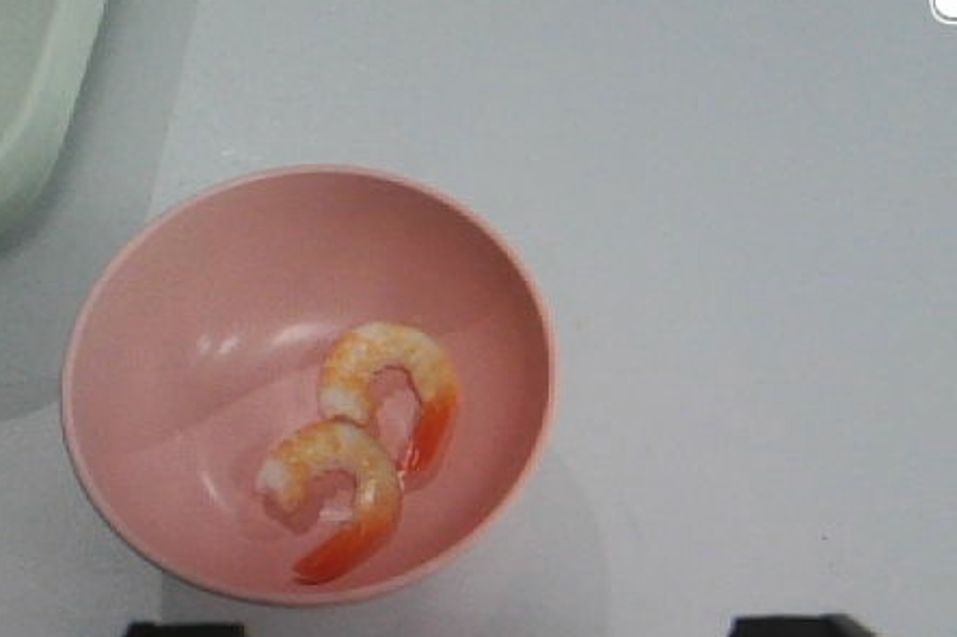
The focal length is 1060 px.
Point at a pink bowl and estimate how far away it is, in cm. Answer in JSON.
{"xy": [206, 329], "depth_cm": 33.1}
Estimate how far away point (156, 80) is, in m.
0.408
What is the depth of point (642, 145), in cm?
40.0
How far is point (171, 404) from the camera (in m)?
0.324
